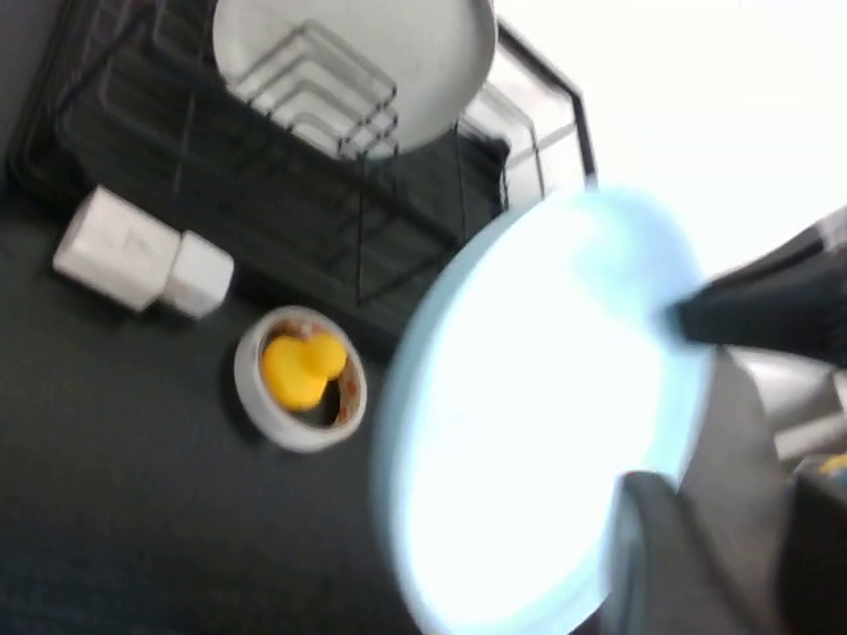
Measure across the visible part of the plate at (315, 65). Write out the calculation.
Actual size ≈ 18.9 cm
Opposite edges: (225, 78), (485, 78)
Size in pixels = 485 - 225 = 260 px
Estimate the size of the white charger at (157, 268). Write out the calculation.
Actual size ≈ 9.2 cm
Opposite edges: (71, 225), (222, 301)
Size in pixels = sqrt((222 - 71)^2 + (301 - 225)^2) = 169 px
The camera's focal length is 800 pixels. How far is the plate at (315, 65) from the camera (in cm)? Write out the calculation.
Distance from the camera = focal length * actual size / size in pixels = 800 * 18.9 / 260 = 58.2 cm
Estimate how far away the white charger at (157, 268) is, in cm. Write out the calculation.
Distance from the camera = focal length * actual size / size in pixels = 800 * 9.2 / 169 = 43.6 cm
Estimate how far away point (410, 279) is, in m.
0.643
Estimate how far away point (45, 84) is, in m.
0.488
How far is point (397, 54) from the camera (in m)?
0.596
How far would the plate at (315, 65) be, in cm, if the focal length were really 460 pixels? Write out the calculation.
Distance from the camera = focal length * actual size / size in pixels = 460 * 18.9 / 260 = 33.4 cm
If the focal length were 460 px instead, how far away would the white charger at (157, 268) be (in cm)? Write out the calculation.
Distance from the camera = focal length * actual size / size in pixels = 460 * 9.2 / 169 = 25.0 cm
